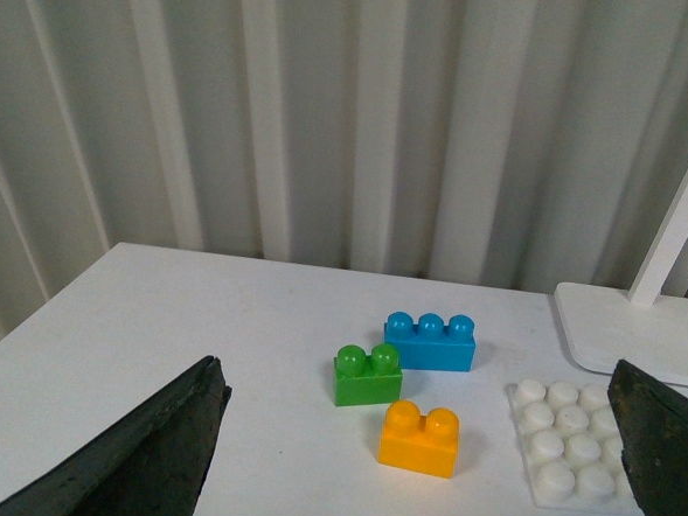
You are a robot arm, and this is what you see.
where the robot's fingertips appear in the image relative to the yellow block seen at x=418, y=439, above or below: above
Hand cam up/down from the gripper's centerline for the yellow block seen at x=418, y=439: down
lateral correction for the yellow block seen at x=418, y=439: right
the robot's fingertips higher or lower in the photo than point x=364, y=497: higher
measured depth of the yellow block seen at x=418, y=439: 15 inches
